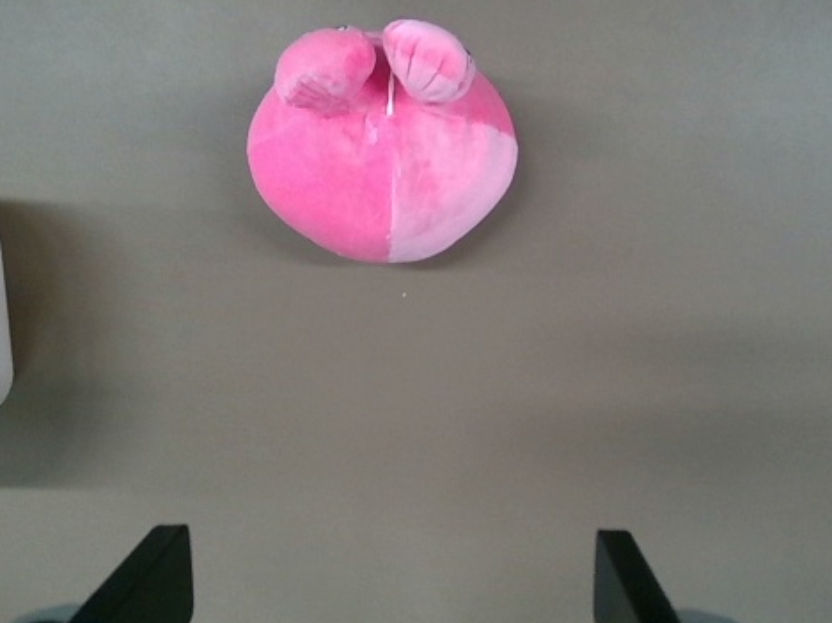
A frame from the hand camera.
- L/R offset to the pink toy at (380, 135) from the tips?
(1) right 1.0 in (2) left 1.0 in
- 2
- Measure how far the pink toy at (380, 135) sits above or below the gripper's centerline in the wrist view.
(1) down 5.0 in (2) up 5.0 in
- 2
- The pink toy at (380, 135) — how far ahead of the fingertips along the approach axis?
(1) 6.5 in (2) 4.0 in (3) 10.6 in
- 3
